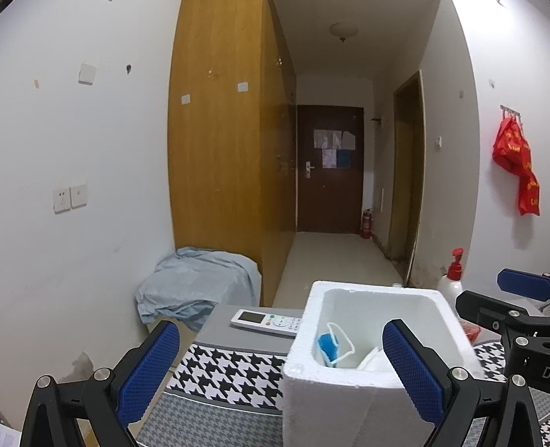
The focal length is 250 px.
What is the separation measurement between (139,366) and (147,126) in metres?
1.422

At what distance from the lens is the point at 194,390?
0.298 m

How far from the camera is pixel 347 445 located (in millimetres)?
164

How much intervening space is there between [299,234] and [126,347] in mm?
3111

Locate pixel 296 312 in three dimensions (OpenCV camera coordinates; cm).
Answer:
(4.7, 19.6, 51.5)

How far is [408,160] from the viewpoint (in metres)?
2.442

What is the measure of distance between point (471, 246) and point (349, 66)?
300.1cm

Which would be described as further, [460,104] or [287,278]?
[287,278]

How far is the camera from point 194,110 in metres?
1.318

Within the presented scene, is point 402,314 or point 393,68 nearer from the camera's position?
point 402,314

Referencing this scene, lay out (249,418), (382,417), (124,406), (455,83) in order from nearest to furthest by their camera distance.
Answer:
1. (124,406)
2. (382,417)
3. (249,418)
4. (455,83)

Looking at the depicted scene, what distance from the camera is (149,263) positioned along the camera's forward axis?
1249mm

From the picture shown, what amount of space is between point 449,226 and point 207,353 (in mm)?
1686

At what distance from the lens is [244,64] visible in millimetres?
1213

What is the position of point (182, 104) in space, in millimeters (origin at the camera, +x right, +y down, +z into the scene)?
(-570, -749, 1319)

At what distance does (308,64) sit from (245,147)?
2564 mm

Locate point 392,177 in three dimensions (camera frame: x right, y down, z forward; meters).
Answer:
(1.389, -0.575, 2.647)

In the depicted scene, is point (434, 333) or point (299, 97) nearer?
point (434, 333)

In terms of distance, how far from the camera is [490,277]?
1114 millimetres

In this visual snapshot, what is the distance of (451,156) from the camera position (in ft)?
4.399

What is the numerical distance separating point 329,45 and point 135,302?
3133mm

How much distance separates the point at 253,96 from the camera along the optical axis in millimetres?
1255

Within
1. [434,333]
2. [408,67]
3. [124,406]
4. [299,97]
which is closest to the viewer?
[124,406]
